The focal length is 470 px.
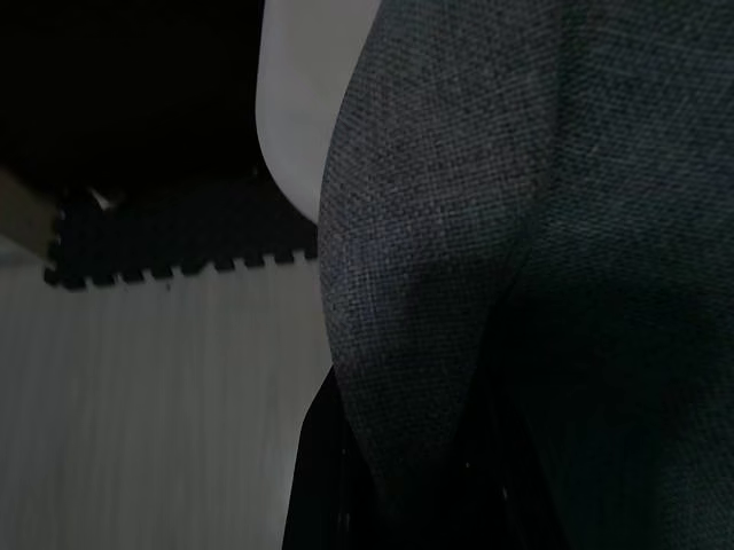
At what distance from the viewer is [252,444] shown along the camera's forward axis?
0.740m

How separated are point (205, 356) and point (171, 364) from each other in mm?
61

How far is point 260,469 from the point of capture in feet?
2.380

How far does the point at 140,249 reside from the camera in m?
0.853

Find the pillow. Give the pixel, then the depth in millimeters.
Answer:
[516,229], 62 millimeters

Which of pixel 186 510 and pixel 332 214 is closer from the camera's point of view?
pixel 332 214

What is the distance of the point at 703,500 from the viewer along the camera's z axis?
0.090m

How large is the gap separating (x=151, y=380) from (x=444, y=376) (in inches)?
32.84

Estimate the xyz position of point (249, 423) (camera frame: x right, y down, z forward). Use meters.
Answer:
(-0.193, 0.246, 0.749)

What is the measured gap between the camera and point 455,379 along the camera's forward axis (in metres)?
0.063

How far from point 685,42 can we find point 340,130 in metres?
0.049

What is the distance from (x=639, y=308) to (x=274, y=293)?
768 millimetres

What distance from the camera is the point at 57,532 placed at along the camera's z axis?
0.722 m

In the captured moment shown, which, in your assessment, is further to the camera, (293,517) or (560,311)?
(560,311)

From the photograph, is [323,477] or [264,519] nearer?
[323,477]

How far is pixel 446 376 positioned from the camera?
6.3cm

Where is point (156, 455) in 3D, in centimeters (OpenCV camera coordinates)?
(-34.3, 29.8, 74.7)

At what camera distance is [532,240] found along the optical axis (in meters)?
0.071
